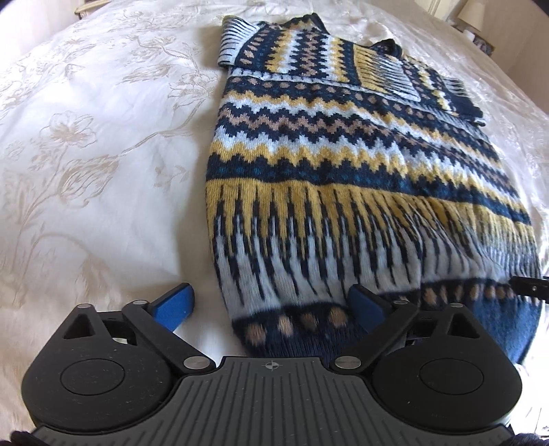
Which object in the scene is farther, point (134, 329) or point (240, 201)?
point (240, 201)

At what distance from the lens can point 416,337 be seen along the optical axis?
0.254 ft

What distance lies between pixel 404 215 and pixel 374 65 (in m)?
0.255

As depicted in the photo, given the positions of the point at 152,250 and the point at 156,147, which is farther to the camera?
the point at 156,147

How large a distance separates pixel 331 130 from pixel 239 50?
0.159m

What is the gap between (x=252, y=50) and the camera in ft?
0.820

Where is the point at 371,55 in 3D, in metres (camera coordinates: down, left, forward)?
(-0.257, -0.146, 0.291)

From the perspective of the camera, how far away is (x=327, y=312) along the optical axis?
0.427 ft

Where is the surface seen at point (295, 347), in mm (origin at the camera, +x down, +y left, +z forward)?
(60, -12, 120)

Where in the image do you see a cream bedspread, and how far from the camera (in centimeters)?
[85, 154], 15.9 centimeters

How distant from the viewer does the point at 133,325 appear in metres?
0.075

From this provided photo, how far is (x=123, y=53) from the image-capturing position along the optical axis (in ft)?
0.791

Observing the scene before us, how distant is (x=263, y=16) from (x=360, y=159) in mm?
375

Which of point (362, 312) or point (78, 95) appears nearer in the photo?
point (362, 312)

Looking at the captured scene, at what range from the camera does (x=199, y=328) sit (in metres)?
0.124

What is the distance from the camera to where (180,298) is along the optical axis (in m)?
0.114

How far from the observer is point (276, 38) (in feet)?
0.899

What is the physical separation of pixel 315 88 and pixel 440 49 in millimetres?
677

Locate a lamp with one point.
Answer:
(475, 13)
